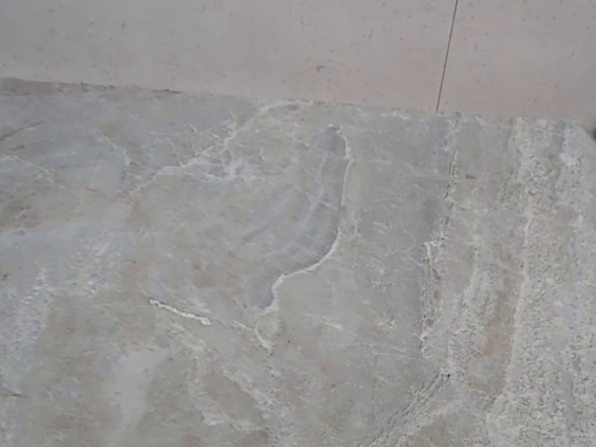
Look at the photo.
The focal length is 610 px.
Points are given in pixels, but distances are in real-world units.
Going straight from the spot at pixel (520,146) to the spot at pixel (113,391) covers 30.2cm.
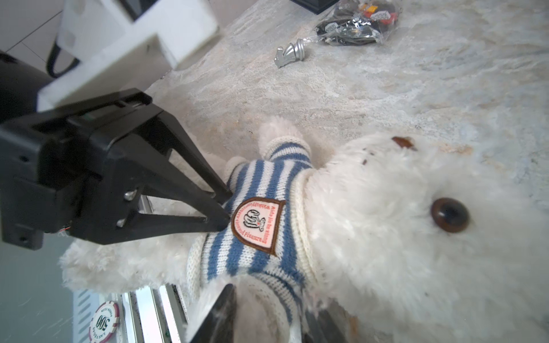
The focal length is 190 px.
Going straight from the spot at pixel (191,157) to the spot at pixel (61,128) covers 6.8cm.
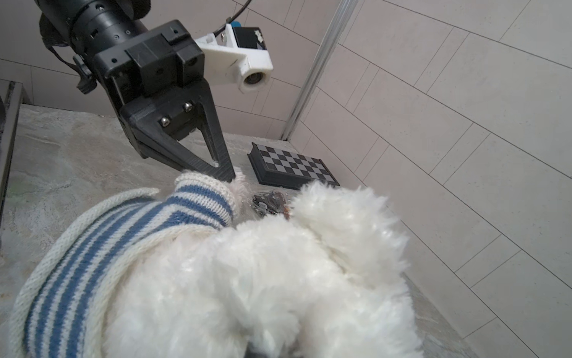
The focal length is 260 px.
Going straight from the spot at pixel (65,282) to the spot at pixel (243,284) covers 8.3cm.
